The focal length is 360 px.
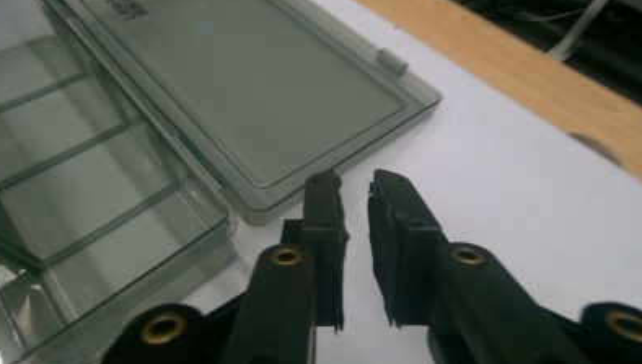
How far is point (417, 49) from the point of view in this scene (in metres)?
0.240

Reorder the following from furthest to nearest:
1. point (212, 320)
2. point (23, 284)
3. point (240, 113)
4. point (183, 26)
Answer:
1. point (183, 26)
2. point (240, 113)
3. point (23, 284)
4. point (212, 320)

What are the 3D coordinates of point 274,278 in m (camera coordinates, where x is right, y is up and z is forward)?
(-0.008, -0.017, 0.063)

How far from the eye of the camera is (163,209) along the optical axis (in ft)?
0.532

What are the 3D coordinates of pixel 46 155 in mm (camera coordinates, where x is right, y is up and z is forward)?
(-133, 13, 171)

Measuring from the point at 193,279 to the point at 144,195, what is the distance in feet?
0.176

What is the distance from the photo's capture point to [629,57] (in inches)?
54.32

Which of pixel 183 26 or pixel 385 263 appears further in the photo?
pixel 183 26

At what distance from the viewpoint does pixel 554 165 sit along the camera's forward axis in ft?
0.647

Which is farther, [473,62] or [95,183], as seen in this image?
[473,62]

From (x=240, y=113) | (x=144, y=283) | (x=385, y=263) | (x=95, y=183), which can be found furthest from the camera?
(x=240, y=113)

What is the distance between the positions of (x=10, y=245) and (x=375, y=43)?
0.226 m

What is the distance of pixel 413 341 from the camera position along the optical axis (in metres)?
0.143

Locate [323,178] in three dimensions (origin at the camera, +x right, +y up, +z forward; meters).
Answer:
(0.001, 0.001, 0.097)

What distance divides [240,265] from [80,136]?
10.9 cm

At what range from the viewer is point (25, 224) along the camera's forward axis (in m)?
0.153

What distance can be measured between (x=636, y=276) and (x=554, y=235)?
3.9 centimetres

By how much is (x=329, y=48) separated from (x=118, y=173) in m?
0.147

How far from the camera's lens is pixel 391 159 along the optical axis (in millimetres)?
191

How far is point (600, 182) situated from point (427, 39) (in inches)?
6.26

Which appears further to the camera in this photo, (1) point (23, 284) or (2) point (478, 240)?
(2) point (478, 240)

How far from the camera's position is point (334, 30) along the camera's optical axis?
0.242 meters

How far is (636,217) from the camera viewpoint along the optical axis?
0.184 meters
